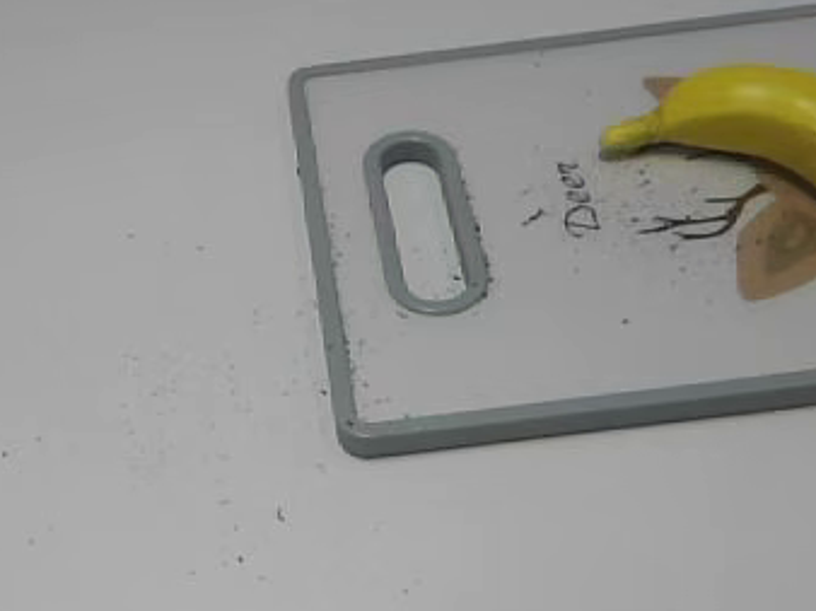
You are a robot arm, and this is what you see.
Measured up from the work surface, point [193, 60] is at 0 millimeters.
